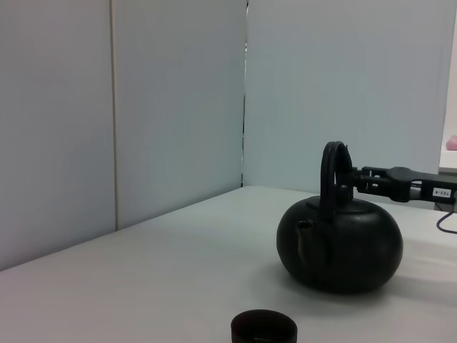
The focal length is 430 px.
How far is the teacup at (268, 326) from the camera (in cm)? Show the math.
Physical size: about 4.9 cm
Edges: (230, 326), (296, 326)
Size in the image = 296 - 230 = 66 px
Distance = focal length * physical size / size in the image = 430 * 4.9 / 66 = 31.9 cm
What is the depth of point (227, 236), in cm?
64.5
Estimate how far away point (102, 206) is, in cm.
63.4
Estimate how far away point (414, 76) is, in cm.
81.3
